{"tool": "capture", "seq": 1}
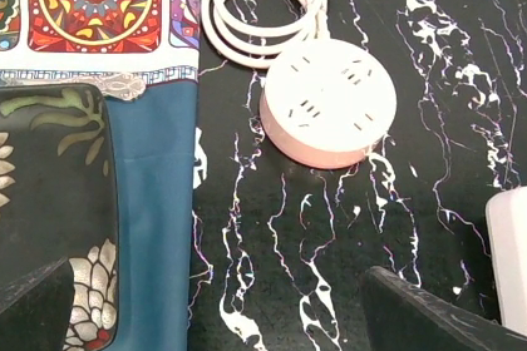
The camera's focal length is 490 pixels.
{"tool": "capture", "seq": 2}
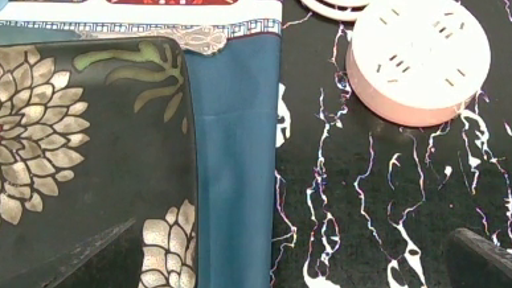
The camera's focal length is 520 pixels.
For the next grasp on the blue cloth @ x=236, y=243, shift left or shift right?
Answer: Left
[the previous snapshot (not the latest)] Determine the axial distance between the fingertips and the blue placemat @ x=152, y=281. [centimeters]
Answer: 9.2 cm
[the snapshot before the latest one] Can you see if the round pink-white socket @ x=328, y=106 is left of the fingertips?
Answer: No
